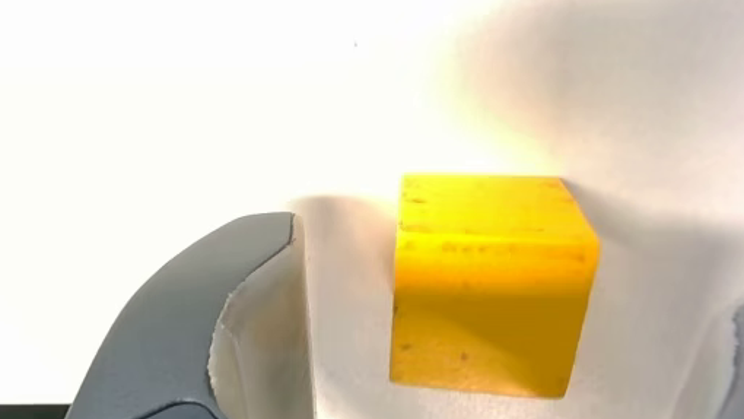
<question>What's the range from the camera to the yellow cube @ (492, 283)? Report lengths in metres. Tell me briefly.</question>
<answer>In this image, the depth of the yellow cube @ (492, 283) is roughly 0.120 m.</answer>
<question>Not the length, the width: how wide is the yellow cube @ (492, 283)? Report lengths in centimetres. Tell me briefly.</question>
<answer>The width of the yellow cube @ (492, 283) is 4.0 cm.</answer>
